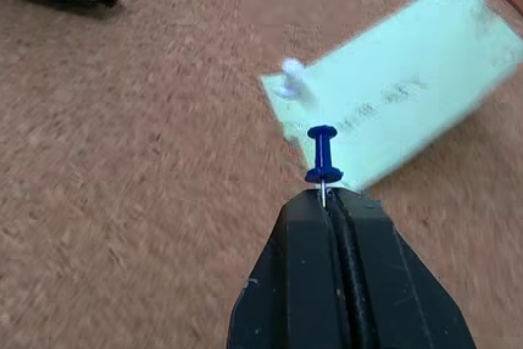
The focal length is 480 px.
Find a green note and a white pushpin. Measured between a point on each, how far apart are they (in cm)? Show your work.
Green note: at (393, 88), depth ≈ 16.2 cm
White pushpin: at (291, 84), depth ≈ 16.5 cm
Offset across the image ≈ 3.4 cm
Depth offset = 16.5 − 16.2 = 0.3 cm
Total distance = √(offset across the image² + depth offset²) = √(3.4² + 0.3²) = 3.4 cm
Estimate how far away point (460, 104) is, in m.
0.154
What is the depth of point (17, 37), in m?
0.163
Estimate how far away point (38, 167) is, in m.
0.141
